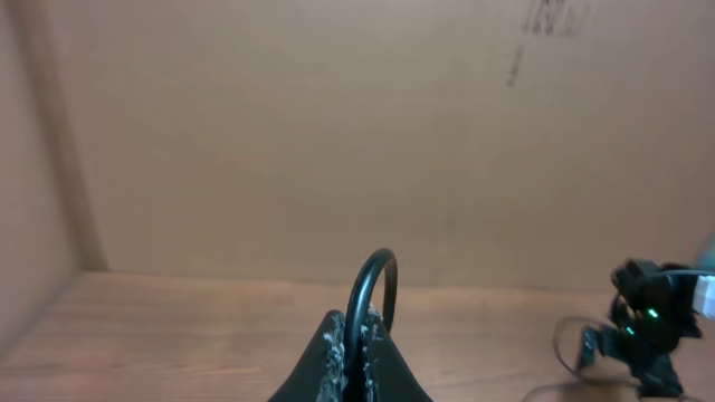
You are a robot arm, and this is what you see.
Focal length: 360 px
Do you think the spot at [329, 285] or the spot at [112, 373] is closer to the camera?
the spot at [112, 373]

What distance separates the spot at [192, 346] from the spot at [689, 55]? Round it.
~1.14 m

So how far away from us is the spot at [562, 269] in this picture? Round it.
~0.95 m

